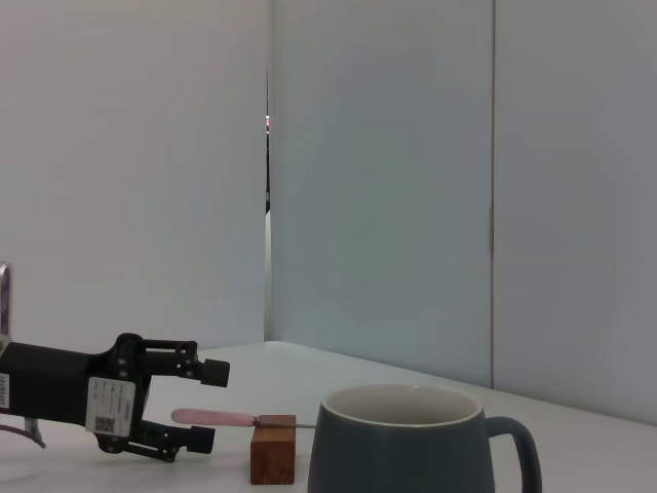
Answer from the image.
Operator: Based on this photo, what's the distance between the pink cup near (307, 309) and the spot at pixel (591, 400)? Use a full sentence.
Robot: I don't see a pink cup.
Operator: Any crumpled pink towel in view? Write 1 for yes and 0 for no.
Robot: 0
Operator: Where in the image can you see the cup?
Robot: (410, 444)
